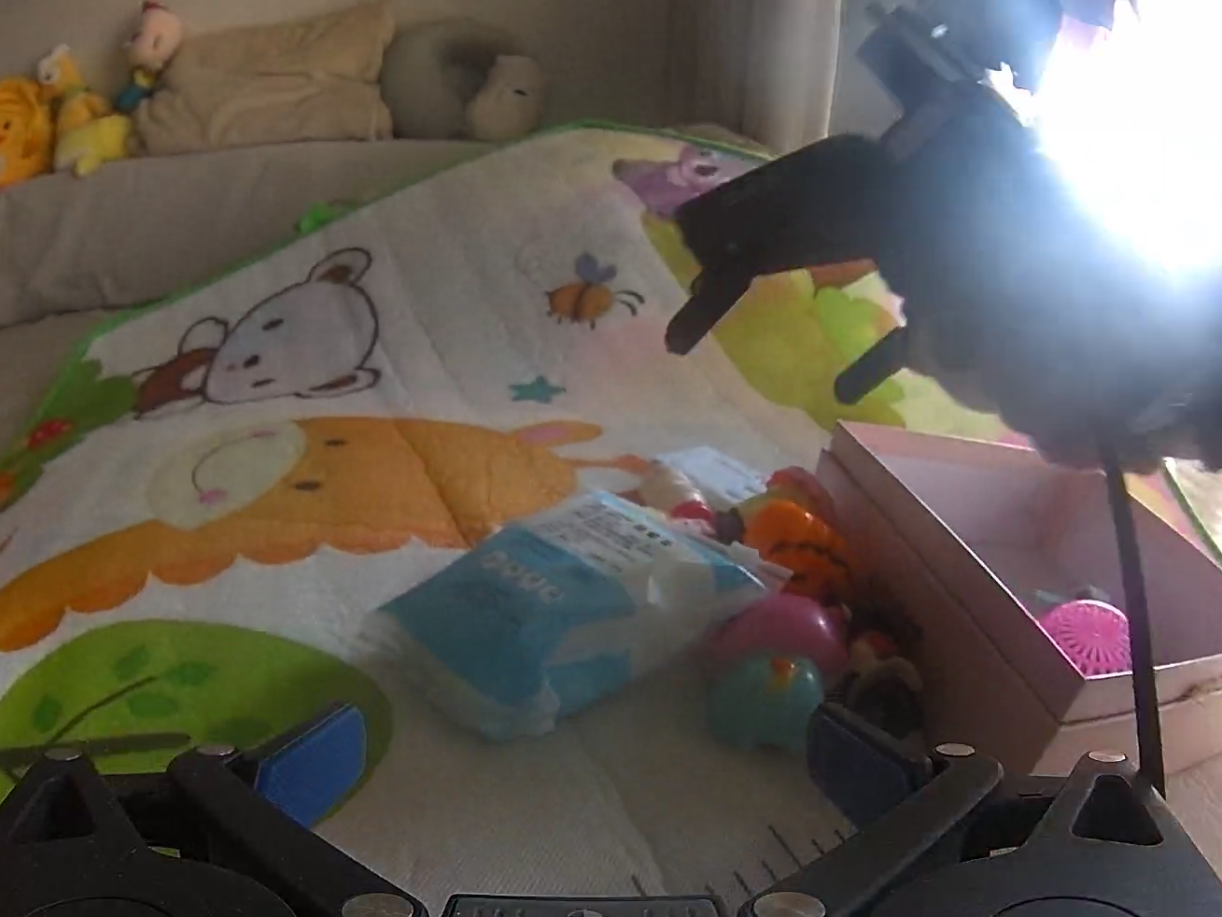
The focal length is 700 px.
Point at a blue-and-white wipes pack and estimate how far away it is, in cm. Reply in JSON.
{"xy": [587, 593], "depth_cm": 21.6}
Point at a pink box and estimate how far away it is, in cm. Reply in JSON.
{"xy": [1007, 526], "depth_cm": 37.1}
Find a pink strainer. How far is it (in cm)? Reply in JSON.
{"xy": [1090, 631], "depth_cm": 24.5}
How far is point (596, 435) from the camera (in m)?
0.461
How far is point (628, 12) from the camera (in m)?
1.100
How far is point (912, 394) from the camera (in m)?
0.501
